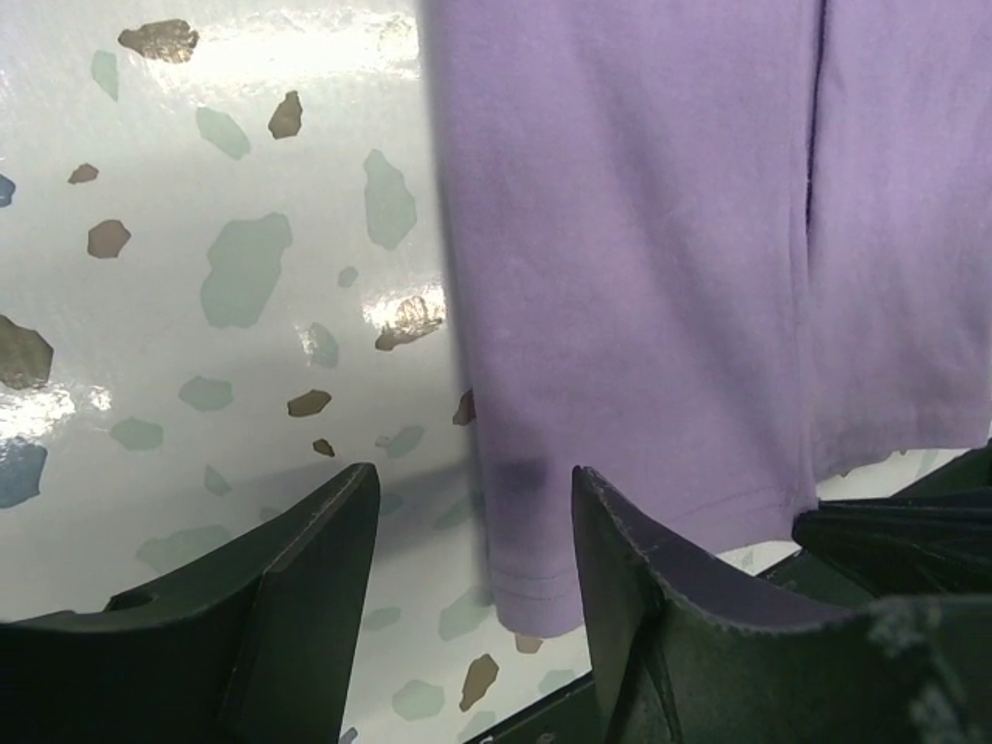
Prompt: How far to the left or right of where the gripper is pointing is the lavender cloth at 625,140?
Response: Right: 4.1 cm

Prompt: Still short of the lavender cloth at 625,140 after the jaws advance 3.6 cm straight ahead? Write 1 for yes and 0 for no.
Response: 1

